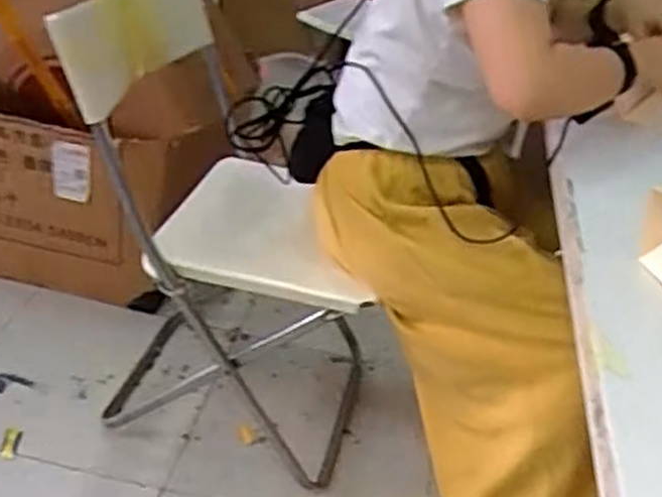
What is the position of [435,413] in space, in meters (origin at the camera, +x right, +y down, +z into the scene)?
(0.165, 0.260, 1.232)

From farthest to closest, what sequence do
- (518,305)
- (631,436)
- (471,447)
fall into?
(471,447) > (518,305) > (631,436)

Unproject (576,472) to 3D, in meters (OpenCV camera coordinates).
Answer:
(0.351, 0.319, 1.108)

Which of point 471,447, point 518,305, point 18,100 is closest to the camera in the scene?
point 518,305

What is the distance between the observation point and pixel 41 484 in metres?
1.278

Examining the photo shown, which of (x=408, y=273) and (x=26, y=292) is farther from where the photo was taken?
(x=26, y=292)

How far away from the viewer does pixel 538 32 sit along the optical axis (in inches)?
39.08

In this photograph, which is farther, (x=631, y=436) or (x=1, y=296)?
(x=1, y=296)

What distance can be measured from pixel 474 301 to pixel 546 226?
11.03 inches

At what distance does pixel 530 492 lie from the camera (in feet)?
3.814

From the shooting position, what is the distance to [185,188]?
149.9cm

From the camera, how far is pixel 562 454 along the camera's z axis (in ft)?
3.608

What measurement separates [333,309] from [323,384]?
0.435 metres

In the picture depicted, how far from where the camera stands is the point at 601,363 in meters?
0.616

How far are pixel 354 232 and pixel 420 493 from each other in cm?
53.5

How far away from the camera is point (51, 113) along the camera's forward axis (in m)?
1.486

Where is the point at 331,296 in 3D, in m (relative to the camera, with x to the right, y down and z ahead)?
(0.000, 0.070, 1.137)

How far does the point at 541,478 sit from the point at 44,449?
2.644ft

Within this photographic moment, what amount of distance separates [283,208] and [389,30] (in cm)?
32.1

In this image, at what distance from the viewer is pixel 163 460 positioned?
136.3 cm

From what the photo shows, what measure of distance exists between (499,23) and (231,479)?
857mm

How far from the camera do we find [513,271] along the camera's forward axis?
104.1 cm

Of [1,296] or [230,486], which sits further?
[1,296]
